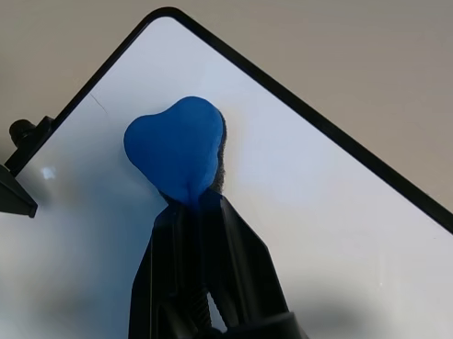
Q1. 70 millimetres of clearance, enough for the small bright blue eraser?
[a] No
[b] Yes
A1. b

